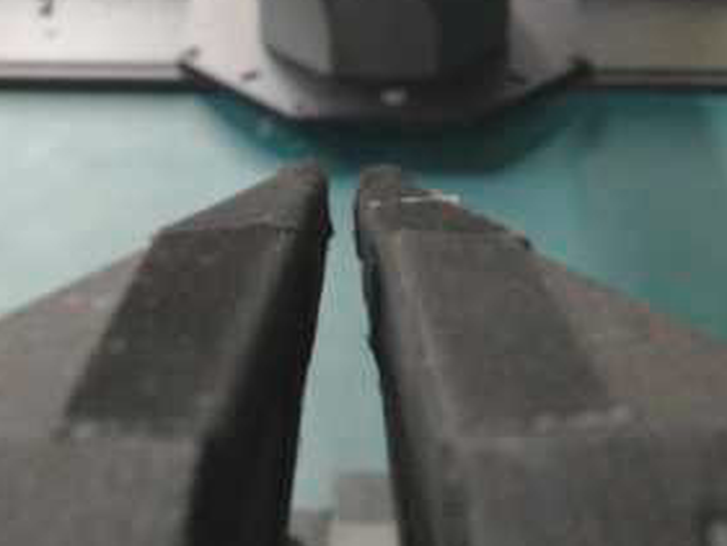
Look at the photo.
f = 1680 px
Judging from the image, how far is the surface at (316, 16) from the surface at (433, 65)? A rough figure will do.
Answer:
6 centimeters
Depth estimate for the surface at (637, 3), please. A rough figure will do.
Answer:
91 centimeters
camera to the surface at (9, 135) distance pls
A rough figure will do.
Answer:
77 centimeters
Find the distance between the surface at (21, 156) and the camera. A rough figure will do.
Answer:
76 centimeters
